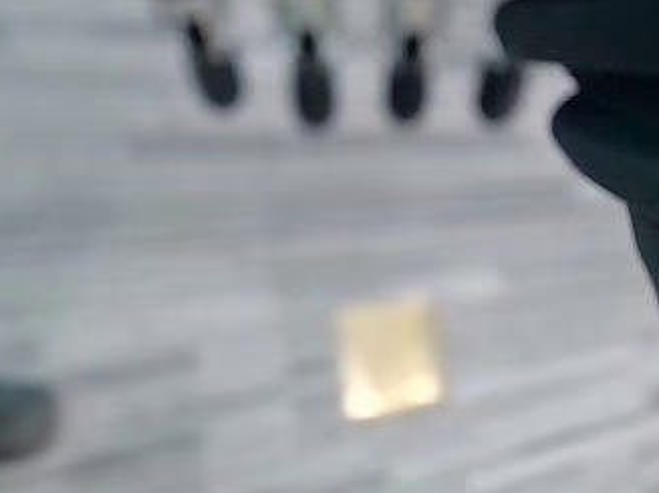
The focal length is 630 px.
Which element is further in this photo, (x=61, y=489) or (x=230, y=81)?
(x=61, y=489)

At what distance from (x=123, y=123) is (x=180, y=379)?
0.240m

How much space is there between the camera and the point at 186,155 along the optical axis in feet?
2.009

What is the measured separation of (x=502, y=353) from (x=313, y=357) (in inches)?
8.95

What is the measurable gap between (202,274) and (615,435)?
536 millimetres

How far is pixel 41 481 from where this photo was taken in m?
0.536

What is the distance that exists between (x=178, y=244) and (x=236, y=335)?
101mm

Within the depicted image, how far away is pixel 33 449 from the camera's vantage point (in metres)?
0.537

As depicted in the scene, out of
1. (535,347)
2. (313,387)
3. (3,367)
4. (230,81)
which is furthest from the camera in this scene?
(535,347)

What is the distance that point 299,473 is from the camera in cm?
60.9

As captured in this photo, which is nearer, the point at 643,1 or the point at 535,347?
the point at 643,1

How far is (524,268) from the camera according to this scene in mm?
740

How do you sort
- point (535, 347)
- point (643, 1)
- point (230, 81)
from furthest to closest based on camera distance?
point (535, 347)
point (230, 81)
point (643, 1)

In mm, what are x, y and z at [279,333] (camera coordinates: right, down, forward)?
(-48, 84, 619)

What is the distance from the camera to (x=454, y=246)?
0.706 metres

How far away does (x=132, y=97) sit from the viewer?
60.4 centimetres

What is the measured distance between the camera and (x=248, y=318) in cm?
61.1

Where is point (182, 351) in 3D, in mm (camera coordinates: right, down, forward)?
(-131, 94, 587)

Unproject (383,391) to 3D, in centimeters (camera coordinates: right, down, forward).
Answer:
(5.7, 14.9, 64.8)

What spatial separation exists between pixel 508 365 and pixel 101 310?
0.432m

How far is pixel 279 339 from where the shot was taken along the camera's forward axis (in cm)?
61.8

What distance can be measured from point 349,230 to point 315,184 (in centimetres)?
6.0

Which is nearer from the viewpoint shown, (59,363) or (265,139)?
(59,363)
